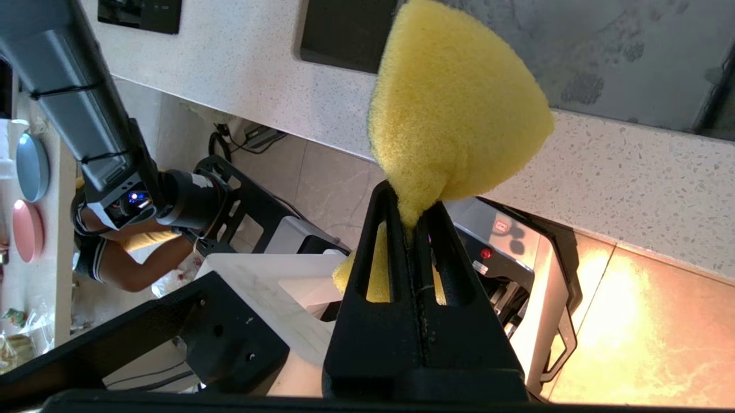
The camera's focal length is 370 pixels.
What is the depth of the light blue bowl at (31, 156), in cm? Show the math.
Actual size ≈ 19.5 cm
Opposite edges: (28, 132), (38, 201)
Size in the image = √((38 - 28)² + (201 - 132)²) = 70 px
Distance = focal length × actual size / size in the image = 370 × 19.5 / 70 = 103.1 cm
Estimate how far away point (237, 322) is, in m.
0.256
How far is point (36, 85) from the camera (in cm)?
37.0
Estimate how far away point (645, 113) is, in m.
0.474
